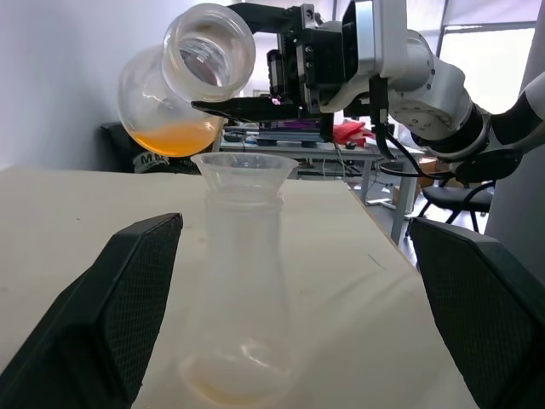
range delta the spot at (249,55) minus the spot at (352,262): -0.17m
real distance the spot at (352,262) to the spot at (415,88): 0.20m
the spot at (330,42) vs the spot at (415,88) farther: the spot at (415,88)
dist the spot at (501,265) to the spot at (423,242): 0.03m
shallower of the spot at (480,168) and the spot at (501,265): the spot at (501,265)
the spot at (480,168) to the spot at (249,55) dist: 0.29m
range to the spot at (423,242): 0.09m
